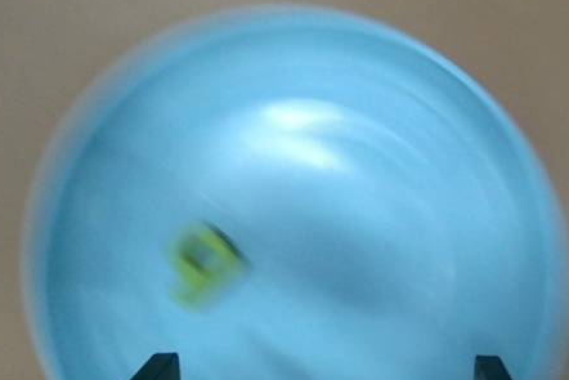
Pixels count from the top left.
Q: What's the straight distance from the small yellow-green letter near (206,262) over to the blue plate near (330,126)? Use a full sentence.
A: Going straight from the small yellow-green letter to the blue plate covers 7.5 cm.
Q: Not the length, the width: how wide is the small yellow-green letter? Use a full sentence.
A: The true width of the small yellow-green letter is 2.6 cm.
